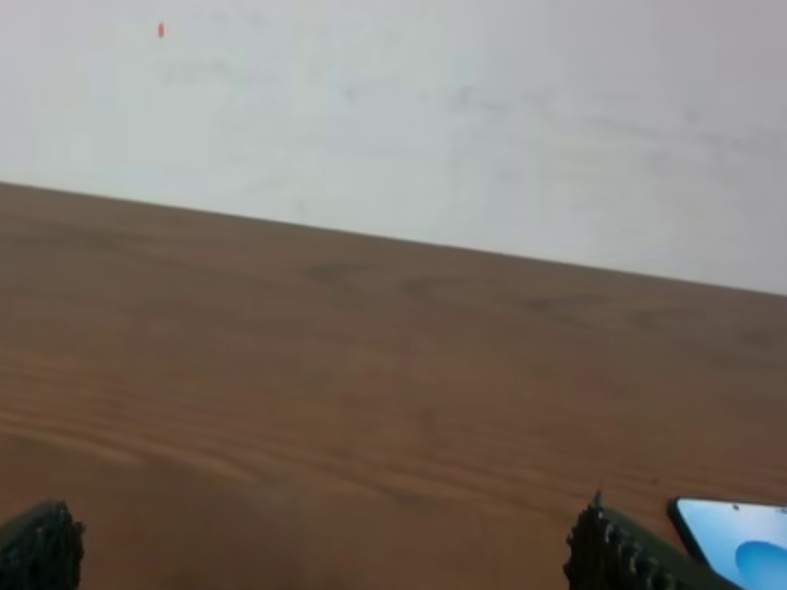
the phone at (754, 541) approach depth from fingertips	16.0 cm
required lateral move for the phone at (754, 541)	Right
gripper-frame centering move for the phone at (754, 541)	Right 22.4 cm, down 16.8 cm
